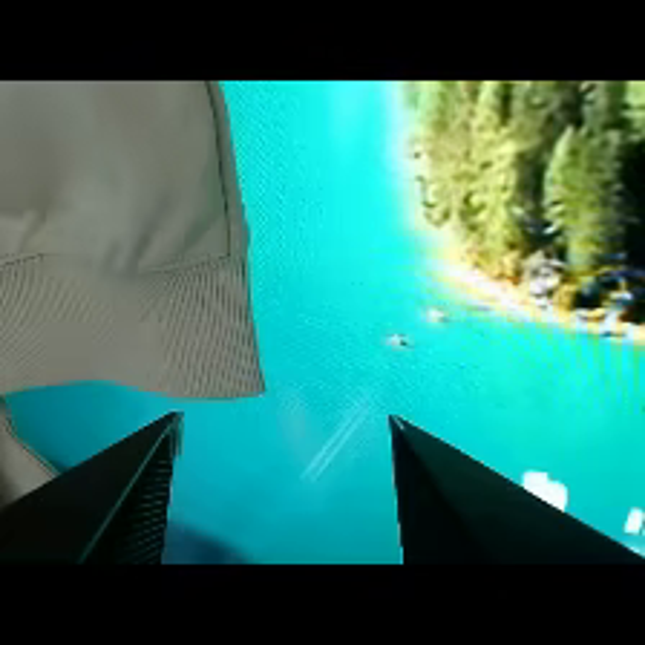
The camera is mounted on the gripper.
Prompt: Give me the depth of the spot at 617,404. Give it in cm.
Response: approx. 20.4 cm

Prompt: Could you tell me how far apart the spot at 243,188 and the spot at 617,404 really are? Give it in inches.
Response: approx. 5.7 in

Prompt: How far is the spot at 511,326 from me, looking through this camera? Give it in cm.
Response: approx. 21.1 cm

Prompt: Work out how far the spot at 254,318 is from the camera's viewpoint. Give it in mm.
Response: approx. 253 mm

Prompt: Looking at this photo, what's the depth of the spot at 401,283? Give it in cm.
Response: approx. 22.3 cm

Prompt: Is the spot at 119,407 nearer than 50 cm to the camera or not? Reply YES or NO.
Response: YES

